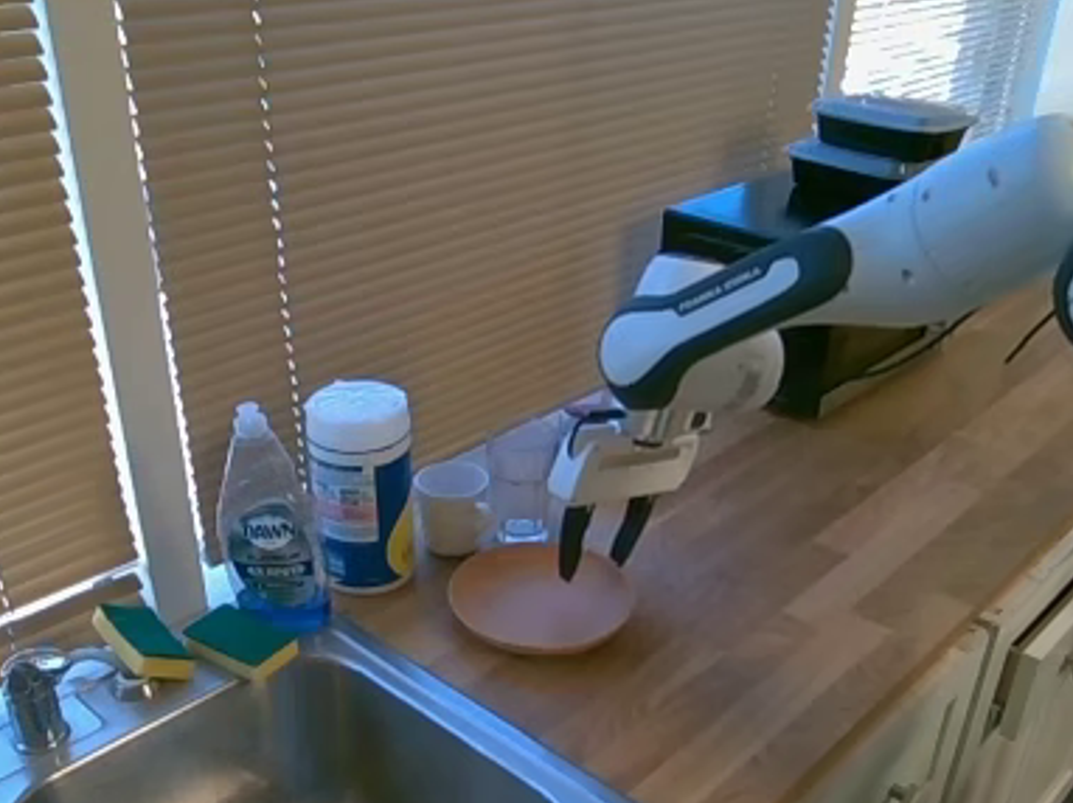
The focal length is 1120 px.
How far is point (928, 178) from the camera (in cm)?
81.7
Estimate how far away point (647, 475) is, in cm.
117.7
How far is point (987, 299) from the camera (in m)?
0.825
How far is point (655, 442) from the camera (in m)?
1.143
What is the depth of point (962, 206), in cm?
78.3
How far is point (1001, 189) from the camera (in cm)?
76.2
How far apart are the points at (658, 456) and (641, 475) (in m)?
0.030
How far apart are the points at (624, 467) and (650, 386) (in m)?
0.186
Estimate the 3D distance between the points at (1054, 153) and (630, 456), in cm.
49.0
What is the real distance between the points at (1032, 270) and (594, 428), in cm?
41.9
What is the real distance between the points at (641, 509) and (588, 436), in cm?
15.9
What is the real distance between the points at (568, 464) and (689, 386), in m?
0.167
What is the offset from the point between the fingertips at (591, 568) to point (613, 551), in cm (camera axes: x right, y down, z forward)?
2.8, -1.8, 2.7
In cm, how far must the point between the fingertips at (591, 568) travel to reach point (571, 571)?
5.0
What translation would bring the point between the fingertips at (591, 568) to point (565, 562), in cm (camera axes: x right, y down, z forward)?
-3.1, -0.8, -4.0
